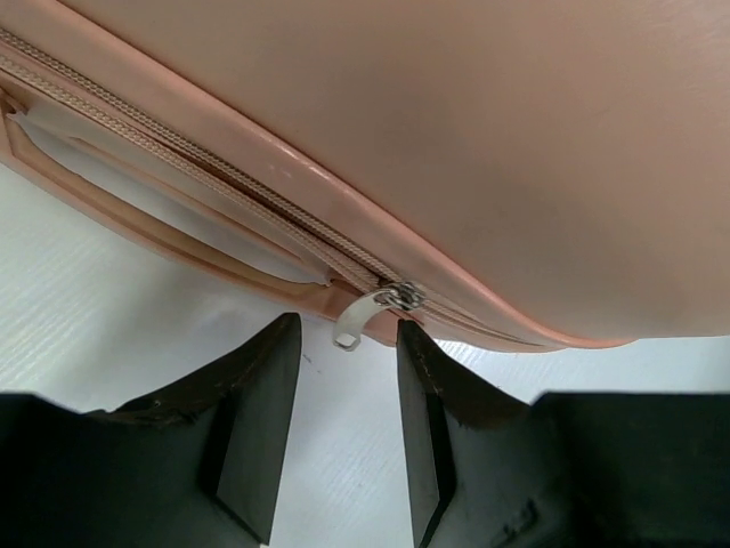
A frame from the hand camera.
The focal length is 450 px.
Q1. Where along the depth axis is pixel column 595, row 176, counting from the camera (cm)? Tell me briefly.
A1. Approximately 8.6 cm.

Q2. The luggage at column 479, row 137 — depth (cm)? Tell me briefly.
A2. Maybe 8.5 cm.

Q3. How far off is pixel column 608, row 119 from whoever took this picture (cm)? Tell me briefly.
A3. 7.6 cm, roughly.

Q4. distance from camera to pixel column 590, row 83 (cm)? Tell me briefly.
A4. Its depth is about 7.2 cm.

